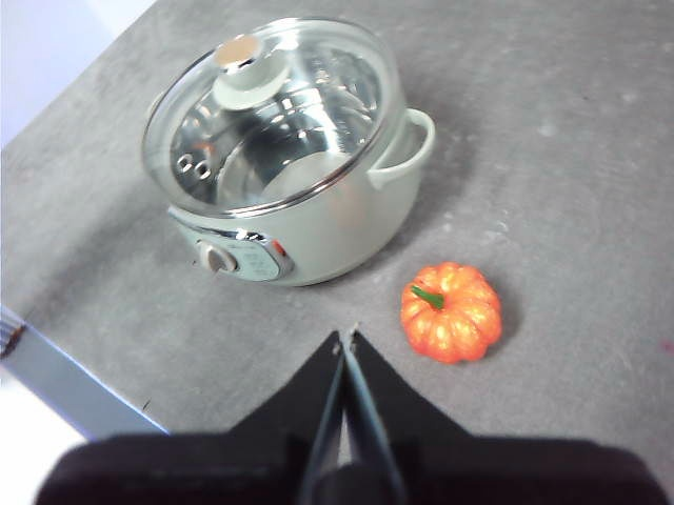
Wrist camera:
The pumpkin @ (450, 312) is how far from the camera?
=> The pumpkin @ (450, 312) sits about 36.6 centimeters away.
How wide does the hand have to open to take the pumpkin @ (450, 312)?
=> Something like 7.8 centimeters.
